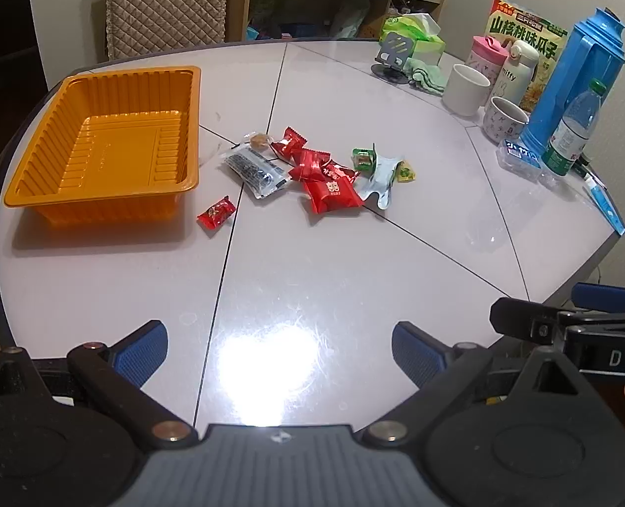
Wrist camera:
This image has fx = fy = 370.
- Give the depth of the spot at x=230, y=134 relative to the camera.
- About 50.6 cm
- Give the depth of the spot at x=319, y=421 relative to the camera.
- About 30.3 cm
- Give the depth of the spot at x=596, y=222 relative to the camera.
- About 58.3 cm
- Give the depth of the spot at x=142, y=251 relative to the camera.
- About 36.6 cm
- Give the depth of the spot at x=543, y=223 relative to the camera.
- About 53.5 cm
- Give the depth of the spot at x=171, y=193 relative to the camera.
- About 33.4 cm
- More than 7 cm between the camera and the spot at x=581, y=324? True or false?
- True
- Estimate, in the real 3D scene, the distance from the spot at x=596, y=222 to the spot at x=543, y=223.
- About 19.0 cm
